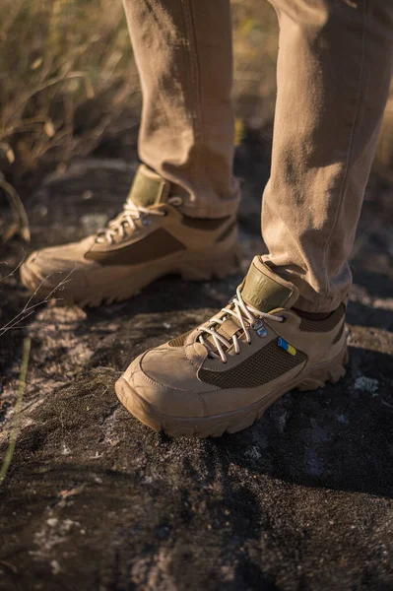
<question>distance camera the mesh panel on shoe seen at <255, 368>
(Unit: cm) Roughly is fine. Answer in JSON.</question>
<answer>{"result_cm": 104}</answer>
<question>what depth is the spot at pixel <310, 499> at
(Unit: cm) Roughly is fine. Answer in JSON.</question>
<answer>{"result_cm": 100}</answer>
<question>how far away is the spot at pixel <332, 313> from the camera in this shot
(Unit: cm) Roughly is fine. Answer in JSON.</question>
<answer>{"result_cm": 109}</answer>
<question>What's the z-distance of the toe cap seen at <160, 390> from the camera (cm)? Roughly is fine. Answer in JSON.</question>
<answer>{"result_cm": 100}</answer>
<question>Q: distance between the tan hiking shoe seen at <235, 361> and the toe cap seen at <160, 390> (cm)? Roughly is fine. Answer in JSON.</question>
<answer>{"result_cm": 9}</answer>
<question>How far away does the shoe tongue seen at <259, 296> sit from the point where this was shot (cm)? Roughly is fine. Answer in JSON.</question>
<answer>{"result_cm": 105}</answer>
